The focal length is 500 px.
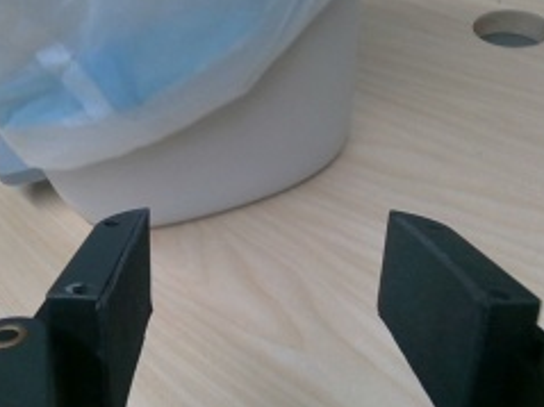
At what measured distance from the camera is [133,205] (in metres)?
0.247

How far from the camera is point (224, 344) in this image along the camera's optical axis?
21.9 cm

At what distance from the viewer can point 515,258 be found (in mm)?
239

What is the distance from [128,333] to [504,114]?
28.4 centimetres

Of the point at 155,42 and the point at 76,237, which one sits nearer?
the point at 155,42

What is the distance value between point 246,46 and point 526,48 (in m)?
0.251

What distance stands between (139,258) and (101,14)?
0.343 ft

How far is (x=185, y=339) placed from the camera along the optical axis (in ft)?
0.726

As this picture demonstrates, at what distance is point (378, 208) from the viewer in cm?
26.5

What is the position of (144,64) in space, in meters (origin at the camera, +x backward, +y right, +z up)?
(-0.172, -0.046, 0.049)

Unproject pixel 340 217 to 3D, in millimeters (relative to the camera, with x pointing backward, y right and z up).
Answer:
(-263, 35, -7)

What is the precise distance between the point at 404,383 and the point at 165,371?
100 millimetres

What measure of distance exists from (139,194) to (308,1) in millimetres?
121

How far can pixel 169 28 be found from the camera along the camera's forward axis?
0.539ft

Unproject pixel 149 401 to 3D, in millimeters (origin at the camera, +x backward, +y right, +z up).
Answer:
(-204, -52, -84)

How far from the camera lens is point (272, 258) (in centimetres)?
24.9

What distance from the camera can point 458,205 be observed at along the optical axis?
0.263m

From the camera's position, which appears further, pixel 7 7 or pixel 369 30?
pixel 369 30

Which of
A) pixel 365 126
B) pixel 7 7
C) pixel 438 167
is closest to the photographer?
pixel 7 7

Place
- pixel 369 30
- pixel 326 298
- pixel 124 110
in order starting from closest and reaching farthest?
pixel 124 110 < pixel 326 298 < pixel 369 30

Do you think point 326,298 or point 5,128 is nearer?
point 5,128

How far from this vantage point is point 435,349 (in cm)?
8.6

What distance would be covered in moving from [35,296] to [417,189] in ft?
0.683
